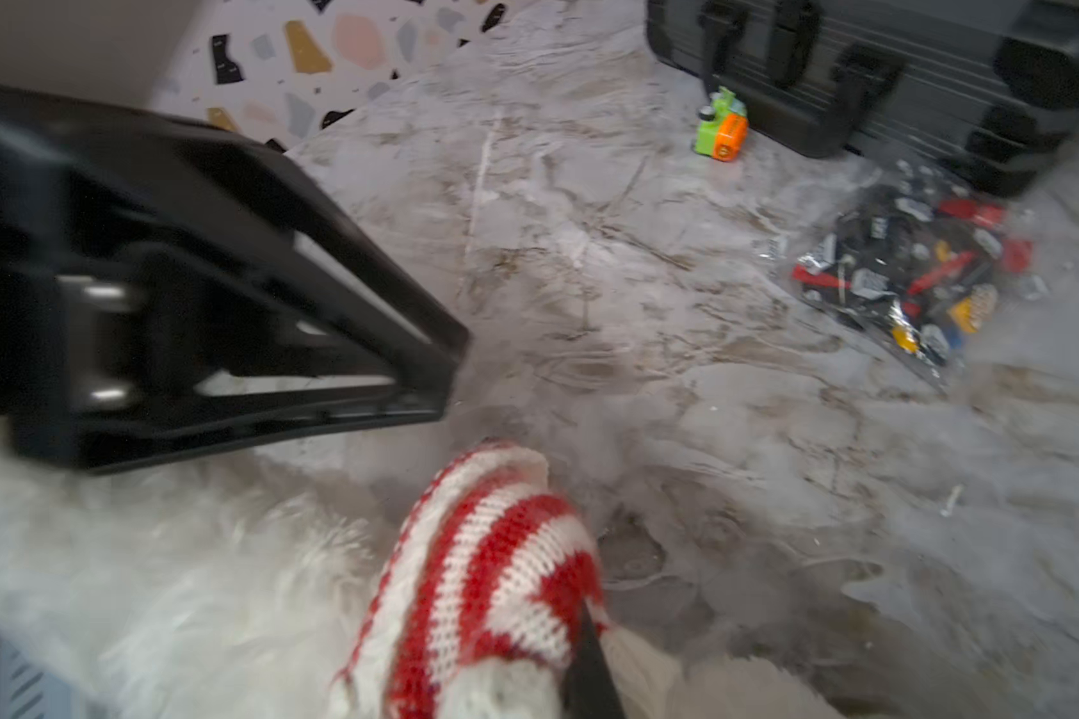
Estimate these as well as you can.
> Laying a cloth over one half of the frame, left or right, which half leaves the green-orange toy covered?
Right.
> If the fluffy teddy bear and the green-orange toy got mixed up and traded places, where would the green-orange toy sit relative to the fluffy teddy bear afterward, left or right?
Left.
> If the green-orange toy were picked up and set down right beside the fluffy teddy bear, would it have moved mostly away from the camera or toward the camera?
Toward the camera.
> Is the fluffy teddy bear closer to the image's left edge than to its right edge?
Yes.
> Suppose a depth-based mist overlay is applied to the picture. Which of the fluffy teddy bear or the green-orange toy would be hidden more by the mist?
The green-orange toy.
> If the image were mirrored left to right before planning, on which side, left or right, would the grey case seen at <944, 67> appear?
Left.
